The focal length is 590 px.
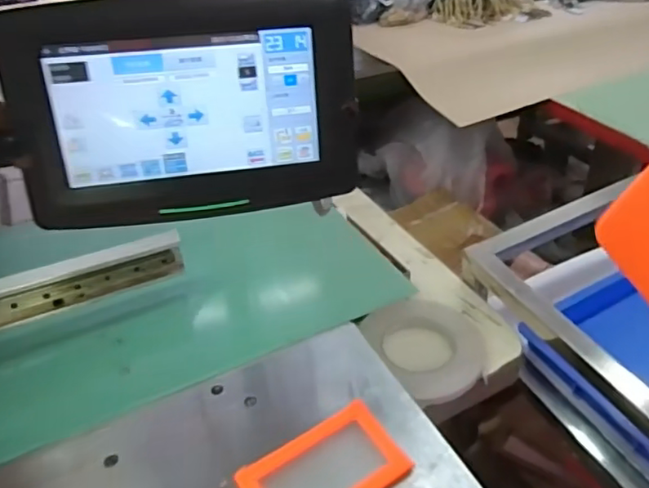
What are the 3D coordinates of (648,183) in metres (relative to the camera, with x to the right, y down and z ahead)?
(0.269, -0.051, 0.472)

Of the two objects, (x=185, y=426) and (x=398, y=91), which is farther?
(x=398, y=91)

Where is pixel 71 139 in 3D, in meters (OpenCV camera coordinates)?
(-0.151, -0.064, 0.356)

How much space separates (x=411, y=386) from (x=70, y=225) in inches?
14.54

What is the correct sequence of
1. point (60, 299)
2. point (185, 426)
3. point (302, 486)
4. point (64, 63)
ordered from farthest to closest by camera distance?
1. point (60, 299)
2. point (185, 426)
3. point (302, 486)
4. point (64, 63)

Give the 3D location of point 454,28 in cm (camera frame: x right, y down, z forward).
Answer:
(32.6, -54.2, 141.0)

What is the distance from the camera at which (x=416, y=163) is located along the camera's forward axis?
1.211 metres

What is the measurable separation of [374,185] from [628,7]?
852 mm

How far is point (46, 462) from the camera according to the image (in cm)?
44.1

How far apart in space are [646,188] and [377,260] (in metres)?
0.272

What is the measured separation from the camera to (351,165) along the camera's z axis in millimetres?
389

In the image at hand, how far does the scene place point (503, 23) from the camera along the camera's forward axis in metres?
1.435

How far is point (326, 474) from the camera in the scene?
16.36 inches

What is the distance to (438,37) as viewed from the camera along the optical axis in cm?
137.4

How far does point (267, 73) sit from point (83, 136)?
11.7cm

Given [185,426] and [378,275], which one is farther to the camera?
[378,275]

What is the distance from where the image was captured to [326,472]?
417 millimetres

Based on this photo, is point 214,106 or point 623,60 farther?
point 623,60

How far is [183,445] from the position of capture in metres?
0.471

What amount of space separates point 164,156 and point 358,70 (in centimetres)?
99.7

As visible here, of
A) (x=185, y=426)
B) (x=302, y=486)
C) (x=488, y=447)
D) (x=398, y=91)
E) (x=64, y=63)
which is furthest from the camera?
(x=398, y=91)

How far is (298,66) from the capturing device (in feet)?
1.177

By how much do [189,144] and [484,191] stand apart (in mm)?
1001
